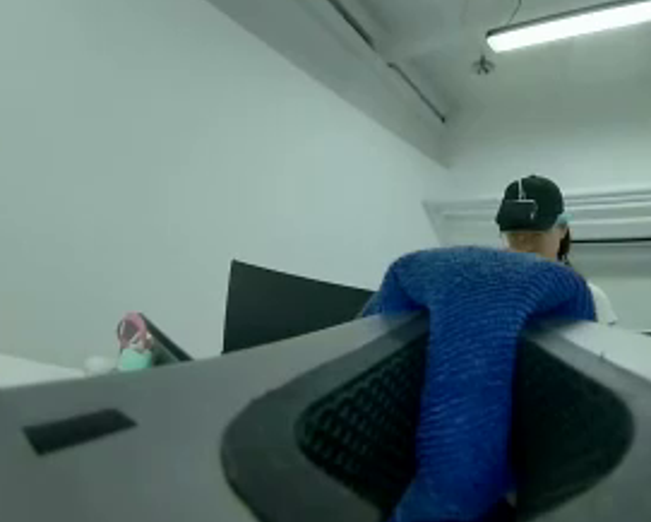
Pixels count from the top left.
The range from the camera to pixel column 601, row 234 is 8 feet.
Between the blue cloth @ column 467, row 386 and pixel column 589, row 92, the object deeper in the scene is pixel column 589, row 92.
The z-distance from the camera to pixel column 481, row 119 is 11 feet.
